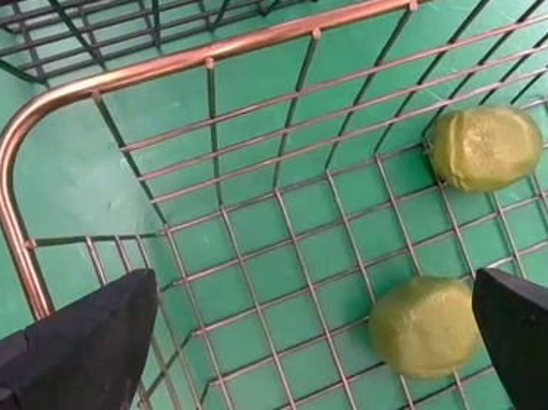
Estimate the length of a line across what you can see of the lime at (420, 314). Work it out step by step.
True size ≈ 4.5 cm
Endpoints: (413, 279), (433, 376)
Apparent size = √((433 - 413)² + (376 - 279)²) = 99 px
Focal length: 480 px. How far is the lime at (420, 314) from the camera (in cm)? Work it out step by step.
Depth = focal length × true size / apparent size = 480 × 4.5 / 99 = 21.8 cm
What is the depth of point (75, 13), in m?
0.230
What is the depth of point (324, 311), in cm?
24.3
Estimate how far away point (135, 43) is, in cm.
23.8
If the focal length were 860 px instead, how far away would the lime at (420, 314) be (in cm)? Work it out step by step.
Depth = focal length × true size / apparent size = 860 × 4.5 / 99 = 39.1 cm
